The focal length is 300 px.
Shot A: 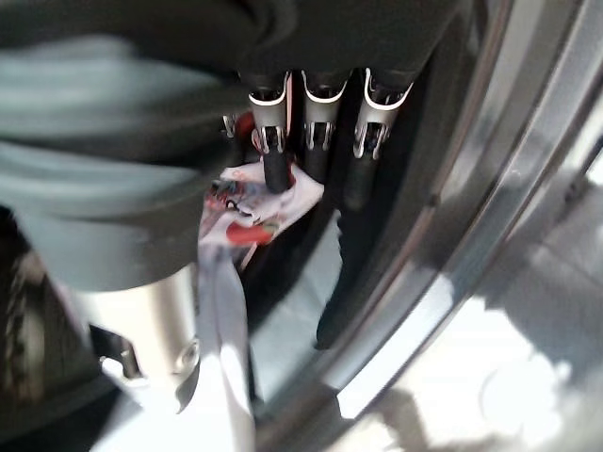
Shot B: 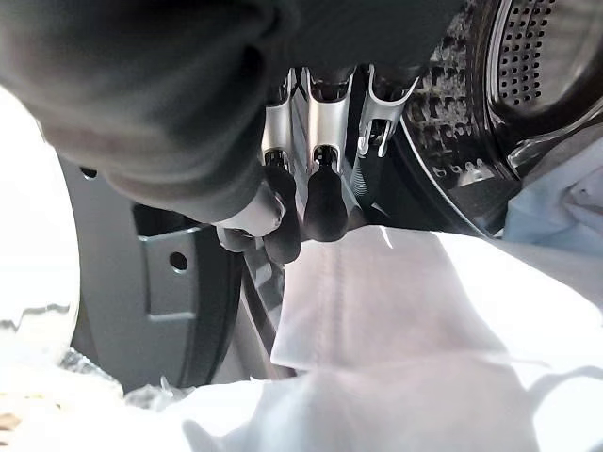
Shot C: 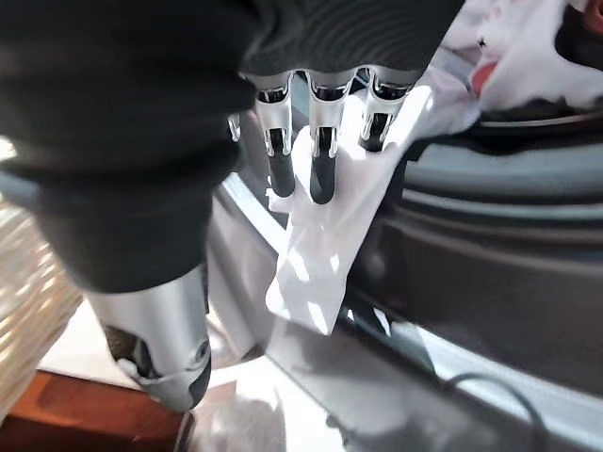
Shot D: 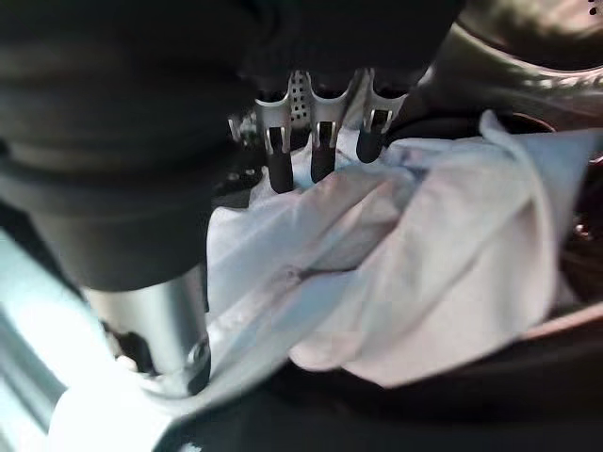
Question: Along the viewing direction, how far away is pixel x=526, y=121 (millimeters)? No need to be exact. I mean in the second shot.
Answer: 509

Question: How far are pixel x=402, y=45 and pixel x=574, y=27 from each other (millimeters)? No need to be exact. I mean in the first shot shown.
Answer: 75

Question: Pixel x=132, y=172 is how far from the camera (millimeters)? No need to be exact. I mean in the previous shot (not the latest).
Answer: 50

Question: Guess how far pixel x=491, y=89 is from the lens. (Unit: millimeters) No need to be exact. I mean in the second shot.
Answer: 503

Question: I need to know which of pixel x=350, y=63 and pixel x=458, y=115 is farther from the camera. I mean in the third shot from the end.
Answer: pixel x=458, y=115

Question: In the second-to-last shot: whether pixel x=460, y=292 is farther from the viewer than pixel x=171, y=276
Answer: Yep

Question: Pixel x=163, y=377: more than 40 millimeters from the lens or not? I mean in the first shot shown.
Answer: Yep

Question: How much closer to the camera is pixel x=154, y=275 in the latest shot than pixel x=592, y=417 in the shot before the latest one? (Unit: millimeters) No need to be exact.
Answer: 56

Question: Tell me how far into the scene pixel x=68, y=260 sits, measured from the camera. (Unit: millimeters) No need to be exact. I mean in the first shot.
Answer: 57

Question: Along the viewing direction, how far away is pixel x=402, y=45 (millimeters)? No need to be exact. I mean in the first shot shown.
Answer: 61

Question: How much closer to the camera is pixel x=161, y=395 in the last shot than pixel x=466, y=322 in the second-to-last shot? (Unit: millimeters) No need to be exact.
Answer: 68

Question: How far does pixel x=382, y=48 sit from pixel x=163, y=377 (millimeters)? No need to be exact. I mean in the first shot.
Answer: 94

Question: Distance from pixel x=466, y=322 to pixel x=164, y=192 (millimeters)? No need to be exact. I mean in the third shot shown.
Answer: 165

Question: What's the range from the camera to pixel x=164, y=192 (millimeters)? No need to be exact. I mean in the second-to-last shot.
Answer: 54

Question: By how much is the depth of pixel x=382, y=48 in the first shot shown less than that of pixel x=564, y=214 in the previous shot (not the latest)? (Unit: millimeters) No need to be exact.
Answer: 68

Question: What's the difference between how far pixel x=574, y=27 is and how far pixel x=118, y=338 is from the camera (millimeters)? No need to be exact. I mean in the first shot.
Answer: 20

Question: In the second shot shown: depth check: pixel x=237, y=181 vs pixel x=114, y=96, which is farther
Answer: pixel x=237, y=181

